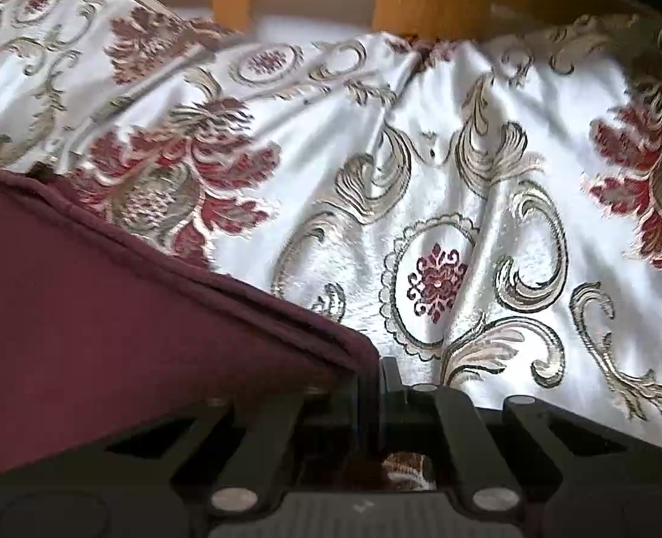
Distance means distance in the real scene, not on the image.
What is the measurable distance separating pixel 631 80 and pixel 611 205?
4.42 inches

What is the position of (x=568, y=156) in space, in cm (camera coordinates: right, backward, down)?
(13.9, -22.9, -6.6)

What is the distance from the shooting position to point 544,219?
22.2 centimetres

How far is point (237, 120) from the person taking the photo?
12.33 inches

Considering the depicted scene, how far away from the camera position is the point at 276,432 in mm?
76

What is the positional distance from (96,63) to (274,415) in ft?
1.563

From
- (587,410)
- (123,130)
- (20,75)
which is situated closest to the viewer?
(587,410)

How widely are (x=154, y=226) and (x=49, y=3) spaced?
393mm

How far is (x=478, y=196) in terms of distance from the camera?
0.817ft

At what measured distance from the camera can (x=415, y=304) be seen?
23.9 centimetres

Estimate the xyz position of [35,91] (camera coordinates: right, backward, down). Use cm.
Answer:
(-31.7, -36.8, -18.4)

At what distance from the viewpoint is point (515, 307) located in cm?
20.7

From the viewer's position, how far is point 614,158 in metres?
0.224

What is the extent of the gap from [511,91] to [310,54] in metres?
0.215

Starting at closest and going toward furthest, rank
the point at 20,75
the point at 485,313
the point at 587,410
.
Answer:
the point at 587,410 < the point at 485,313 < the point at 20,75

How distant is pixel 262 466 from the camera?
64mm

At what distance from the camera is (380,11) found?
16.24 inches

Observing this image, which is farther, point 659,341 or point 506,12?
point 506,12

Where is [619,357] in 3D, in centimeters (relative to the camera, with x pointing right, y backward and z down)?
(14.3, -18.6, 4.5)

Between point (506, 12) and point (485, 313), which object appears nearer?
point (485, 313)

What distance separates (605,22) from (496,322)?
28.2 cm

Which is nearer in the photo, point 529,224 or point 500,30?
point 529,224
